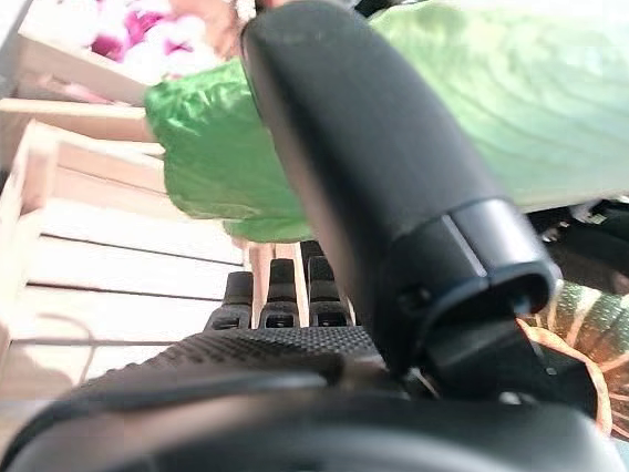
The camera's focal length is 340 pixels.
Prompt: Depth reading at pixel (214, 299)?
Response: Close to 0.550 m.

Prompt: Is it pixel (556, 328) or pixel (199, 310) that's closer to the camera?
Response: I'd say pixel (556, 328).

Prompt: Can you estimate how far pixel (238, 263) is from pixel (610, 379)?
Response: Straight line: 0.546 m.

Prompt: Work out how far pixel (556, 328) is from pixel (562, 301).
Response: ~0.035 m

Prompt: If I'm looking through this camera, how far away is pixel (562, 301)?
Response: Around 0.427 m.

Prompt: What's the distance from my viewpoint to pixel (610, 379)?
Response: Maybe 0.380 m.

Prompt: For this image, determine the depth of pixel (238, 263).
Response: Depth: 0.612 m.

